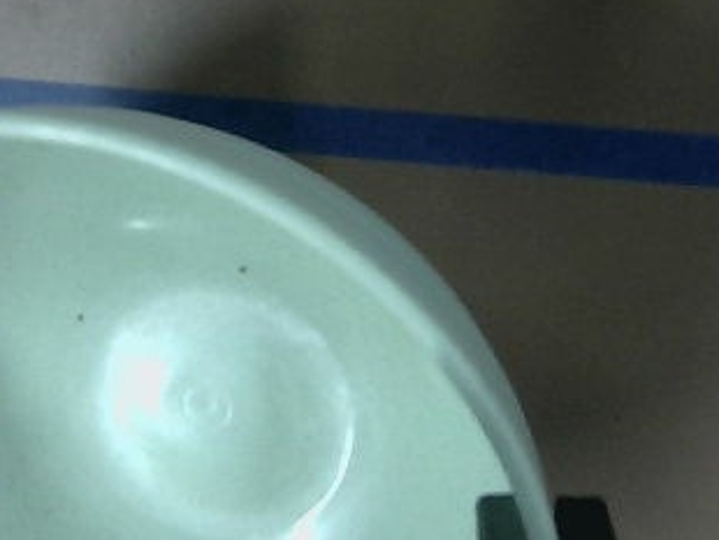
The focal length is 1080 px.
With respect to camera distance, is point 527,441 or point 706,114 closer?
point 527,441

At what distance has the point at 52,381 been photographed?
0.20 meters

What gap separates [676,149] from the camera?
7.45 inches

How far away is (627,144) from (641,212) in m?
0.01

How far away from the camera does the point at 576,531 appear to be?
14.7 cm

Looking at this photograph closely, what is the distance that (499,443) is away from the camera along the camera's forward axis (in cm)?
13.4

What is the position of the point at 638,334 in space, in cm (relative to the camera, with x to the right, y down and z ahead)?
(5.4, 1.3, 20.6)

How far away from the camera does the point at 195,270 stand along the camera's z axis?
0.600ft

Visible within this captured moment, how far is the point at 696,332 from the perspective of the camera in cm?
20.3

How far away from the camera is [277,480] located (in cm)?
20.0

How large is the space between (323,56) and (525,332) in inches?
2.59

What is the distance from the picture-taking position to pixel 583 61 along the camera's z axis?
186 mm

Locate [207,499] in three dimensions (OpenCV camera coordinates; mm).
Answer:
(-27, 41, 204)

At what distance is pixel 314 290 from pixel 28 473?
0.207 ft

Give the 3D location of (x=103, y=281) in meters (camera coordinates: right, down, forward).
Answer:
(-0.042, 0.002, 0.186)

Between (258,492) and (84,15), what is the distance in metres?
0.09

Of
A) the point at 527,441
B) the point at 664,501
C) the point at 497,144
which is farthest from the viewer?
the point at 664,501

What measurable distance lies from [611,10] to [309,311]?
73 millimetres

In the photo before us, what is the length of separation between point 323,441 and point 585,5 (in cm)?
8.9

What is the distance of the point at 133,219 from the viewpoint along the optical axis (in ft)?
0.57

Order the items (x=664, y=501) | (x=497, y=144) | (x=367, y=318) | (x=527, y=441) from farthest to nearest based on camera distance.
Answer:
(x=664, y=501) > (x=497, y=144) > (x=367, y=318) > (x=527, y=441)

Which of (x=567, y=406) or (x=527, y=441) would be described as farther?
(x=567, y=406)
